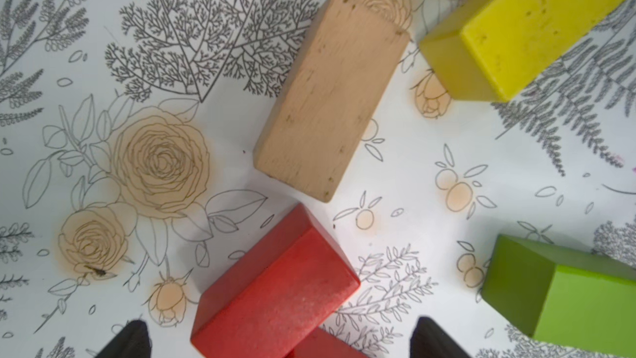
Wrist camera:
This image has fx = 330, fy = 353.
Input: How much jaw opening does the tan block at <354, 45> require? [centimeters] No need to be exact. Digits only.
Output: 3
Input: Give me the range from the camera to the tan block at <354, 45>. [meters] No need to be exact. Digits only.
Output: 0.11
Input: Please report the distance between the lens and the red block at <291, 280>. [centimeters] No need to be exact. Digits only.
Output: 12
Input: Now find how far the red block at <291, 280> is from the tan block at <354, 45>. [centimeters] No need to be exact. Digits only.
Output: 8
